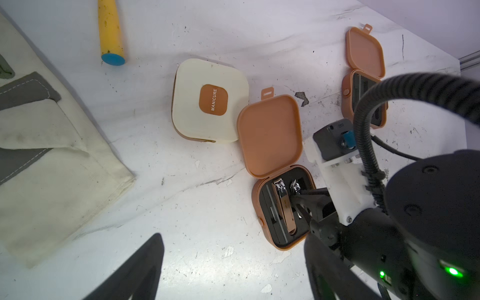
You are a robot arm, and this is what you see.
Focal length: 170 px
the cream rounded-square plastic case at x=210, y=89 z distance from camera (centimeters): 24.1
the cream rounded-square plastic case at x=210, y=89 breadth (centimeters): 9.9
